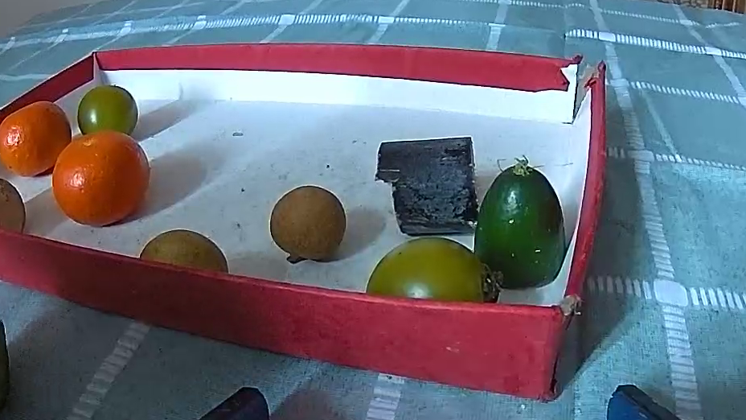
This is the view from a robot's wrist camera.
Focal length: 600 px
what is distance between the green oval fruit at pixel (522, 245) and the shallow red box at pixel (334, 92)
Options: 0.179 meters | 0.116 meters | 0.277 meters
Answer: 0.179 meters
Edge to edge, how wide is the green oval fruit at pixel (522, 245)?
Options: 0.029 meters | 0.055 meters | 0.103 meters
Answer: 0.029 meters
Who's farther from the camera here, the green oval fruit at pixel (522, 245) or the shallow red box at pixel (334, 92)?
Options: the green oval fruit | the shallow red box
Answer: the shallow red box
